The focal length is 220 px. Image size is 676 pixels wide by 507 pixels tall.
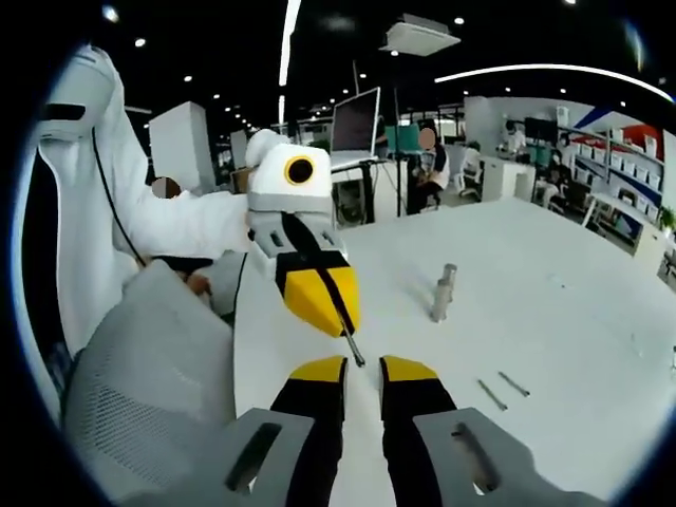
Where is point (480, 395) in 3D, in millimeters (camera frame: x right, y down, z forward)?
(144, 153, 186)

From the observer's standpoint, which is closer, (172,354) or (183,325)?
(172,354)

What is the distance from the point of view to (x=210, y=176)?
3989 mm

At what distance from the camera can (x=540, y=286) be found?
318mm

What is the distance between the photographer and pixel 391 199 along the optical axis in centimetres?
217.2

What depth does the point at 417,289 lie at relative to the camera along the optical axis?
14.50 inches

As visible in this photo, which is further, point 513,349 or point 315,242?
point 513,349

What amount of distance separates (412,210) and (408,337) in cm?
222.9

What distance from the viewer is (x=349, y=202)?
2793 mm

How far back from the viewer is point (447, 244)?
497 mm

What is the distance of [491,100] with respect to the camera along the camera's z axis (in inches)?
139.10

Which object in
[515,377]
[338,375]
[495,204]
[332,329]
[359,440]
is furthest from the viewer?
[495,204]

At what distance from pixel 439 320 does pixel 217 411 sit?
331 mm

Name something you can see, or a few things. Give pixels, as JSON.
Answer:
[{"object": "cotter pin", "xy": [352, 344]}]

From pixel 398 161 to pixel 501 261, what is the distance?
5.455ft

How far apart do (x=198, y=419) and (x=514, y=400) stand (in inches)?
14.48

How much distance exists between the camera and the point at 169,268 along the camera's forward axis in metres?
0.24

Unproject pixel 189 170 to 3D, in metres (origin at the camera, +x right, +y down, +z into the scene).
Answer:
(-3.088, -1.689, 3.229)
